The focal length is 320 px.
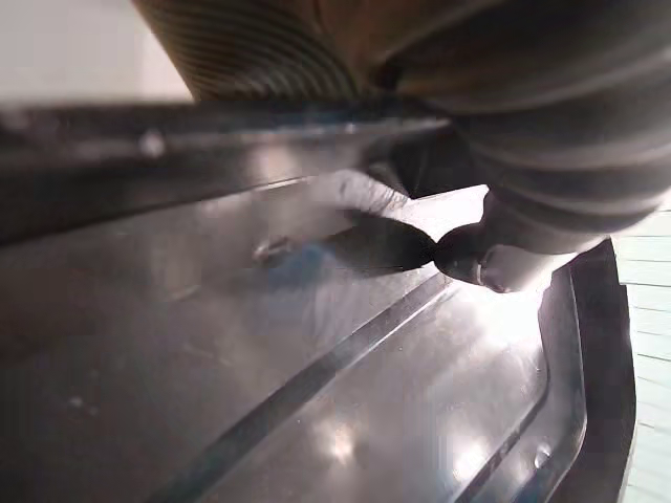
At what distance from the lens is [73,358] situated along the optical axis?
80 mm

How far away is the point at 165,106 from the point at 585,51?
0.216 ft

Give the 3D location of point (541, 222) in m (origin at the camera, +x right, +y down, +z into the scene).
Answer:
(0.051, -0.010, 0.082)

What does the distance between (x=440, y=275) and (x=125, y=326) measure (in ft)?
0.338

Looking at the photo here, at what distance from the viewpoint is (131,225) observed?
3.27 inches

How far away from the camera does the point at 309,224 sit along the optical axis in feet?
0.331

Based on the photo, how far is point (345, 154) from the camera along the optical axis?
84mm

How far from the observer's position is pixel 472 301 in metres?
0.133

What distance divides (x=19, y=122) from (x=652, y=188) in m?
0.104

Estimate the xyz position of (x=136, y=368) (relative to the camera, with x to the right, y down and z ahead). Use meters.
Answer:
(-0.061, 0.031, 0.092)

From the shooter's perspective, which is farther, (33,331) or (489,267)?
(489,267)

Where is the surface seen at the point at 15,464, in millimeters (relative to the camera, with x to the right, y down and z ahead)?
(-77, 47, 71)

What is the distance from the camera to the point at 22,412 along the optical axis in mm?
72

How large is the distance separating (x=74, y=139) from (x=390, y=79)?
58 mm

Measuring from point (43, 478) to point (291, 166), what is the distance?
15.4 cm

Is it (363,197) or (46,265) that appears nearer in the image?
(46,265)

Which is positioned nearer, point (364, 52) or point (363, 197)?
point (364, 52)

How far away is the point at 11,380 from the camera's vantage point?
0.069 meters

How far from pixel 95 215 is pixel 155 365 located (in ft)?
0.166

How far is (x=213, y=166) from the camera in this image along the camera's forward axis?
0.222 feet

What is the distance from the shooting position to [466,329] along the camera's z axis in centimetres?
13.2
